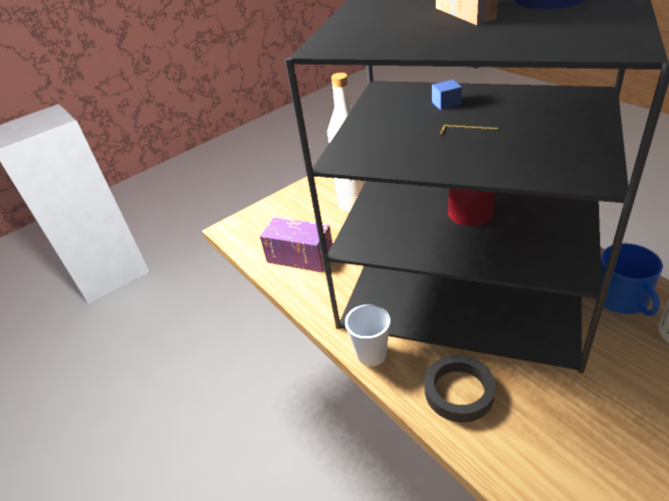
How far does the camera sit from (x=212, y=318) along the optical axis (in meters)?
2.277

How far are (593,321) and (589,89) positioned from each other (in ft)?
1.173

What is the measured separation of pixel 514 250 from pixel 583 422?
0.857 ft

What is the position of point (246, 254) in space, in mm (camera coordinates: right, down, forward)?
(-187, 10, 1124)

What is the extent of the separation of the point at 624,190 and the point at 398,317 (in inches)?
16.97

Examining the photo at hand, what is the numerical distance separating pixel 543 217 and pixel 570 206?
2.16 inches

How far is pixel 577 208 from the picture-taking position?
2.775 ft

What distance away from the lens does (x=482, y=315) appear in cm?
90.7

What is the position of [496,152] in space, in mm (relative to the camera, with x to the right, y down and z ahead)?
(217, -132, 709)

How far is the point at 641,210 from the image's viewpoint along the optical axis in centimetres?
245.7

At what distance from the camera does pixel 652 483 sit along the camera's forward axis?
2.197 feet

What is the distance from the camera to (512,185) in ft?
2.126

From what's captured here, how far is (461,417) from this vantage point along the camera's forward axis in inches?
29.88

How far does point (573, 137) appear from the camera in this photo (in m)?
0.713

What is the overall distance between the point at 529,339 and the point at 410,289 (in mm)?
225

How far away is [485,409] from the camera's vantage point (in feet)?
2.499

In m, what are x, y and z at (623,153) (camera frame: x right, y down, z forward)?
(0.368, -0.124, 0.670)

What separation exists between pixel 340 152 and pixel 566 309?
0.473 metres
